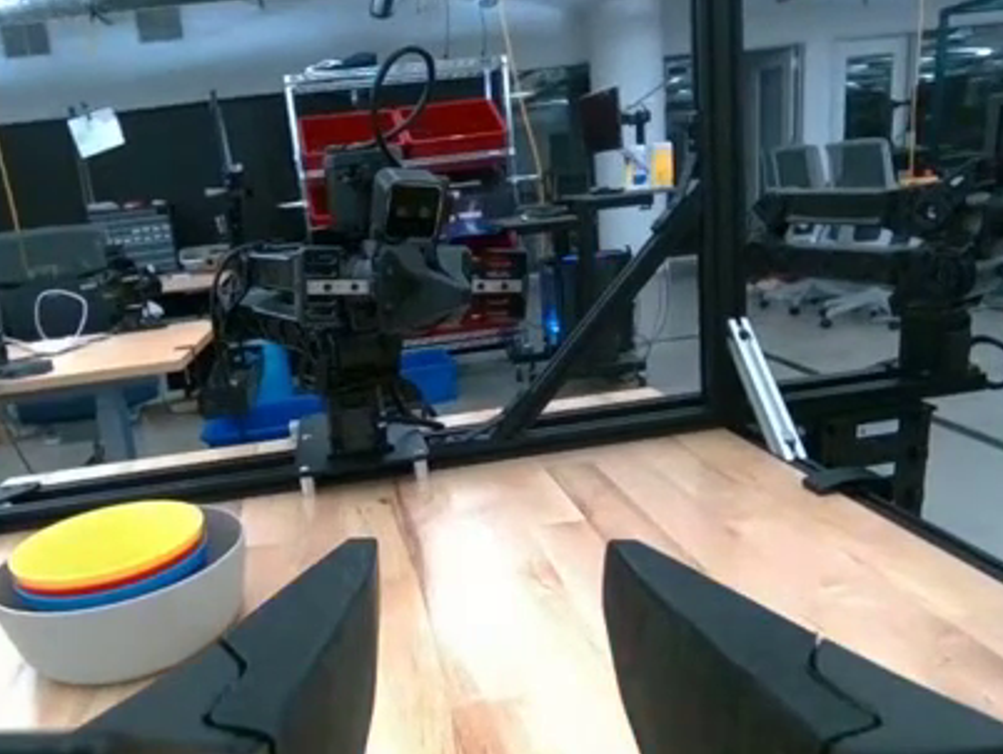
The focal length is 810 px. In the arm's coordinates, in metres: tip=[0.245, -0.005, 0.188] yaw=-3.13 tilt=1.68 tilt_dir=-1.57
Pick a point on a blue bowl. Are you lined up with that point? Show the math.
Blue bowl: at (193, 563)
Where the gripper would land if lowered straight down: below the image
Gap right in the image ≈ -0.170 m
Gap up in the image ≈ 0.372 m
Image right, in the arm's axes = (cos(yaw), sin(yaw)) = (cos(-3.13), sin(-3.13)) = (-1.000, -0.012)
Image up, in the arm's axes = (-sin(yaw), cos(yaw)) = (0.012, -1.000)
Move = gap right × image right + gap up × image up = -0.170 × (-1.000, -0.012) + 0.372 × (0.012, -1.000) = (0.174, -0.370) m
Target = tip + move = (0.245, -0.005) + (0.174, -0.370) = (0.419, -0.375) m
Length of the move = √(0.174² + (-0.370)²) = 0.409 m
Lined up (within 0.02 m)? 0.409 ≥ 0.02, so no
